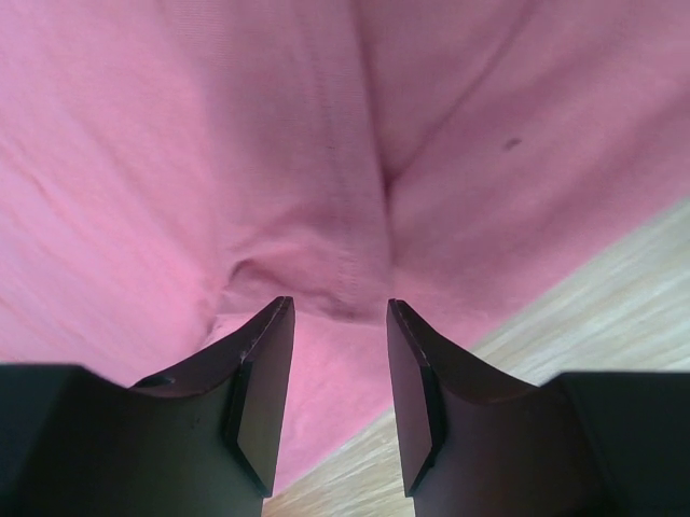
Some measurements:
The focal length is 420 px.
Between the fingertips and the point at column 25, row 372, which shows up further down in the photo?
the point at column 25, row 372
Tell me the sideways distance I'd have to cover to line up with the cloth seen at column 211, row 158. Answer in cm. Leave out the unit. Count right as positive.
-5.4
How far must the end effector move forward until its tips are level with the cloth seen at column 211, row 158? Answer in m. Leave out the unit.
0.062
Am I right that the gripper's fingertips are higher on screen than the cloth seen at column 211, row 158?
no
